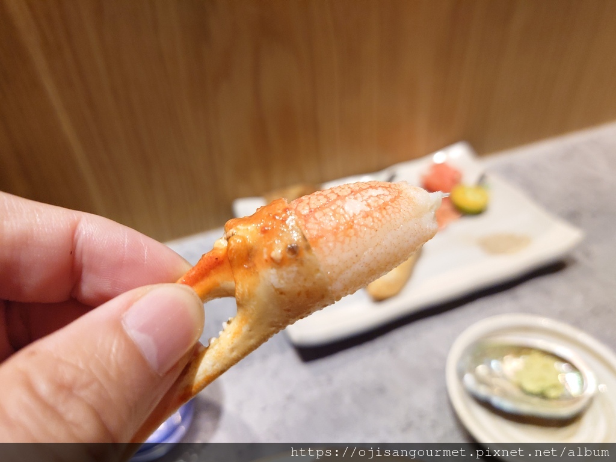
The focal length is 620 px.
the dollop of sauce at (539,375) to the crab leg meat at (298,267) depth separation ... 0.096 m
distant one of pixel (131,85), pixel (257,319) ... pixel (131,85)
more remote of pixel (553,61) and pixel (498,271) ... pixel (553,61)
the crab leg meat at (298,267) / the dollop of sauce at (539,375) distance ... 0.149 m
